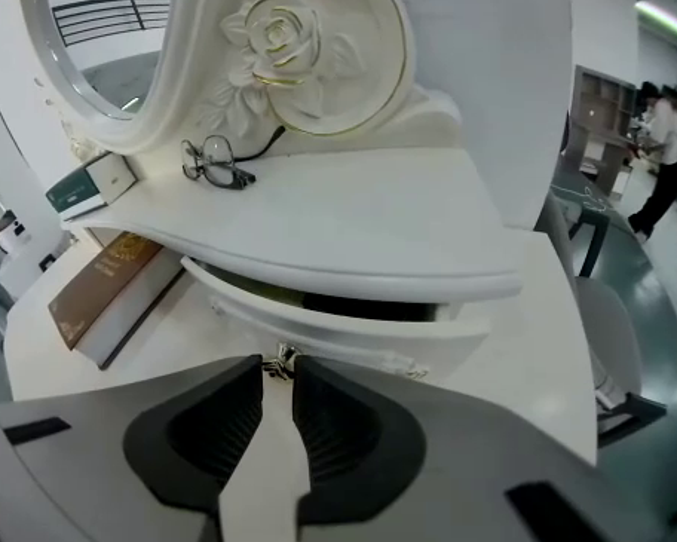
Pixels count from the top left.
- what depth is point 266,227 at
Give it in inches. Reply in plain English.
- Close to 4.6in.
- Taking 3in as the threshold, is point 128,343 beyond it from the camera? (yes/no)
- yes
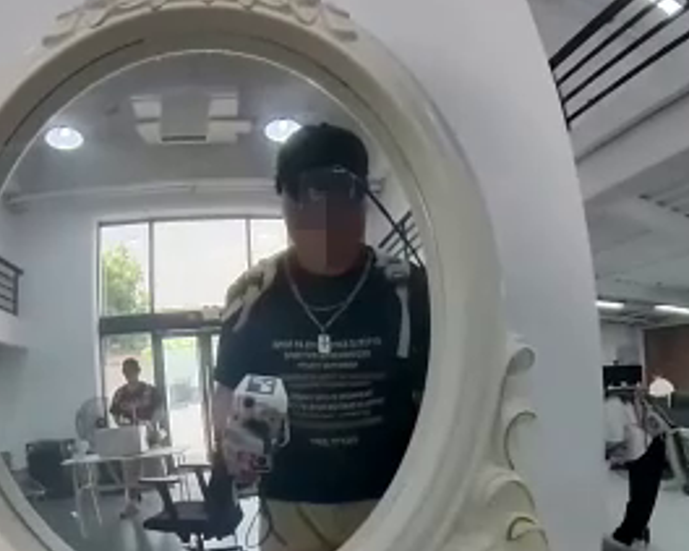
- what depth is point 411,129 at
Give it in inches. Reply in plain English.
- Close to 15.9in.
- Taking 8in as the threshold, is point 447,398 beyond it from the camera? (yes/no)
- yes
